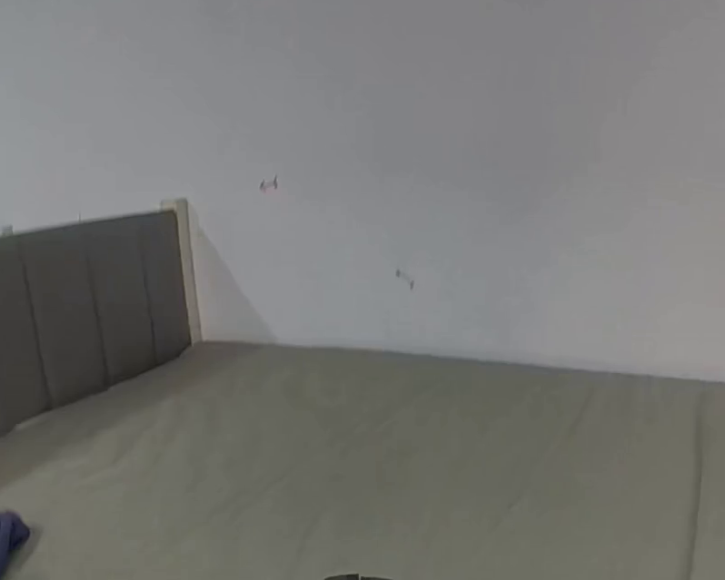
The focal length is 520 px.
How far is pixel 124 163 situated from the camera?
1.387m

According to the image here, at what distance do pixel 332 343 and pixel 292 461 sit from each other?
574 mm

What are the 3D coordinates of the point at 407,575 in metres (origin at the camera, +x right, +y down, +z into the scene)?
(0.044, 0.271, 0.440)

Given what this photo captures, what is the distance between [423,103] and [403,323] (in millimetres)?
485

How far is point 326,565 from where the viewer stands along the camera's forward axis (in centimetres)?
46.0

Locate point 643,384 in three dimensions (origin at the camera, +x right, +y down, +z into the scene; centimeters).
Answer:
(55.2, 17.0, 90.5)

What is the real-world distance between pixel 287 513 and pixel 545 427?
0.418 metres

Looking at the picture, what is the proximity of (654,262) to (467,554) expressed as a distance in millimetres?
743

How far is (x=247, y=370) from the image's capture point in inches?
42.60

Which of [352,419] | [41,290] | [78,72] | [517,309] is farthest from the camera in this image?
[78,72]

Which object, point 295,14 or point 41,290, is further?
point 295,14

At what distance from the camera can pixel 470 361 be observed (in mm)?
1076

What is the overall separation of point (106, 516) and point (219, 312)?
84.3 cm

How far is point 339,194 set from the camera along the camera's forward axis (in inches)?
45.86

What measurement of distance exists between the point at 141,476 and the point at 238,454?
145 mm

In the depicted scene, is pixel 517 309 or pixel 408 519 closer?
pixel 408 519

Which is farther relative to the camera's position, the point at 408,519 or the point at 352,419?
the point at 352,419

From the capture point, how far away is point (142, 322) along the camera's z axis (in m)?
1.150

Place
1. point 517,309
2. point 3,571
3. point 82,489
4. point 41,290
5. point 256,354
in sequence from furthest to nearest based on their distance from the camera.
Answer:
point 256,354, point 517,309, point 41,290, point 82,489, point 3,571

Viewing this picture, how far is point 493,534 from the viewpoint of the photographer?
0.496 metres

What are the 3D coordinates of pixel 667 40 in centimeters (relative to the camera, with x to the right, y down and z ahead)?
(59.0, -51.2, 84.0)

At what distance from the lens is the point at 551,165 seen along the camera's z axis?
979mm

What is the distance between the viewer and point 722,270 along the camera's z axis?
87.8 cm
